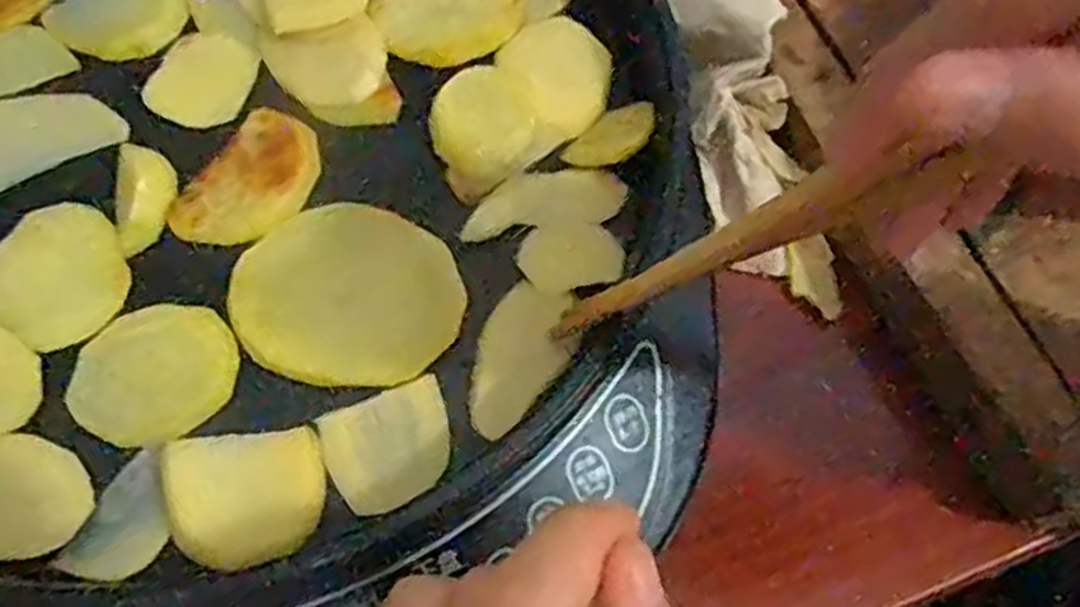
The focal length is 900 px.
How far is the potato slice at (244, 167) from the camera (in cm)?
30.1
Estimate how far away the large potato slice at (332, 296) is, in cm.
28.7
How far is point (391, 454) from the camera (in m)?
0.269
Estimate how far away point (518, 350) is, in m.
0.281
